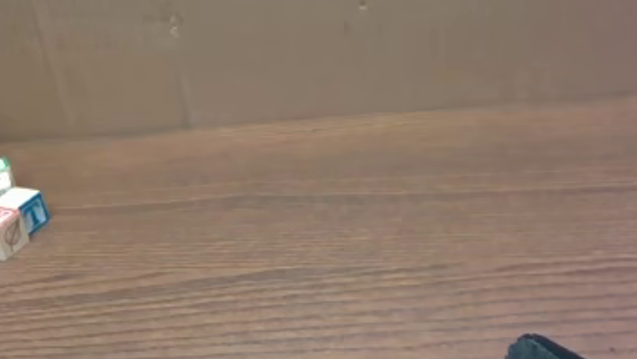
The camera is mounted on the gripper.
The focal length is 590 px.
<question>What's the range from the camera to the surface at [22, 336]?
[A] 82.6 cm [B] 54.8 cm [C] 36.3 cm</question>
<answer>[C]</answer>
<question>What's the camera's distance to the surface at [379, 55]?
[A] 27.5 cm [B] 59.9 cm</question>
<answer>[B]</answer>
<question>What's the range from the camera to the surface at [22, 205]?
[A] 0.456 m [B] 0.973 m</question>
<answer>[A]</answer>
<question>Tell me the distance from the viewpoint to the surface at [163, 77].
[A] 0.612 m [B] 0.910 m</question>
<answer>[A]</answer>
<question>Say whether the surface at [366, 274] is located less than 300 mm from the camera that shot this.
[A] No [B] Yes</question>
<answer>[A]</answer>
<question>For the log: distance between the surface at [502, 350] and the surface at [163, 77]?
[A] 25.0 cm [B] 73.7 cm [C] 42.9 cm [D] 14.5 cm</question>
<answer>[C]</answer>
